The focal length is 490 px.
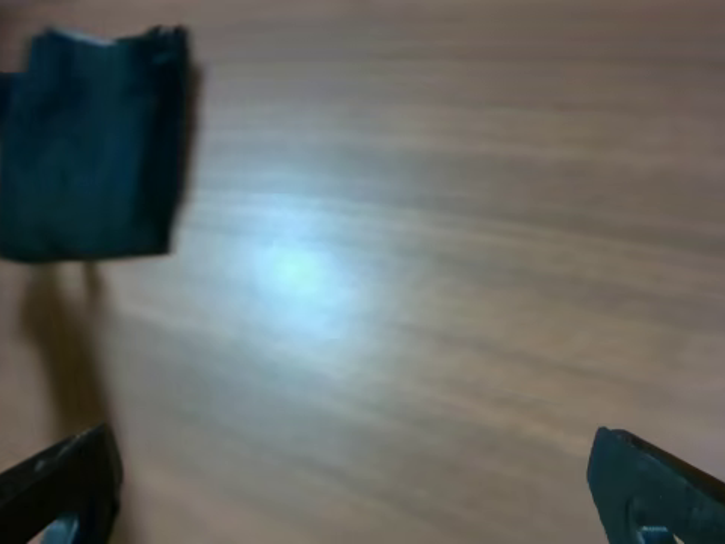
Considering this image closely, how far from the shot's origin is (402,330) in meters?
0.40

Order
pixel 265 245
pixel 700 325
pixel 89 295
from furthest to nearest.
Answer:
pixel 89 295
pixel 265 245
pixel 700 325

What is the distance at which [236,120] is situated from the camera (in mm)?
506

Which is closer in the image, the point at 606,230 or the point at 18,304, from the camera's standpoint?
the point at 606,230

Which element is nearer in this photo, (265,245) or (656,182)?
(656,182)

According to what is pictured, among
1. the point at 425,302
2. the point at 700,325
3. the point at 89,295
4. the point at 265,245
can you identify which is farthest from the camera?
the point at 89,295

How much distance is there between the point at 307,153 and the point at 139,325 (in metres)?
0.25

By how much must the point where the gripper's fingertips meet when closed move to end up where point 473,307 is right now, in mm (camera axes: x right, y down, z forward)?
(85, -7, 283)

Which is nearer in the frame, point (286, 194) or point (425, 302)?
point (425, 302)

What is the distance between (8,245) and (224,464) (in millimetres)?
378

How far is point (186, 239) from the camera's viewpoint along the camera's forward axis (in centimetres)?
50.2

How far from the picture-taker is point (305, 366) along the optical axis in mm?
422

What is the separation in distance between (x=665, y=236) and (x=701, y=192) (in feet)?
0.12

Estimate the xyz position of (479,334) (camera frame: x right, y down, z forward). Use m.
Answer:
(0.089, 0.047, 0.372)

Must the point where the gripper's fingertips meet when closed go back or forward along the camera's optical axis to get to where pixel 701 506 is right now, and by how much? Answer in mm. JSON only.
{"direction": "back", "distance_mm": 29}

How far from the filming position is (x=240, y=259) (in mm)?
470

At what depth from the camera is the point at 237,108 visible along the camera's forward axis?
0.51m

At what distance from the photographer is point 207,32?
54.7cm

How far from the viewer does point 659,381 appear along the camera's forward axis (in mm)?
321

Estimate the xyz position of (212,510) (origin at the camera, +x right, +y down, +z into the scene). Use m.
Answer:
(-0.132, 0.209, 0.430)

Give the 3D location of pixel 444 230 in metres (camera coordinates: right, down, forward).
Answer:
(0.067, -0.034, 0.398)

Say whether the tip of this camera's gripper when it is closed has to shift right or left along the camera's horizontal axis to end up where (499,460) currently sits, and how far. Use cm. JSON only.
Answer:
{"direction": "right", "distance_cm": 9.8}

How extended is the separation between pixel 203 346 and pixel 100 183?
20.5 centimetres

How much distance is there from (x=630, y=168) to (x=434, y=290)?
0.17m

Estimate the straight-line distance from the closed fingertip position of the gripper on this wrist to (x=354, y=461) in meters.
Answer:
0.32

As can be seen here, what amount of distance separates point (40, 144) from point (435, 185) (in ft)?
1.50

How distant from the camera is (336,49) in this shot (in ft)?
1.55
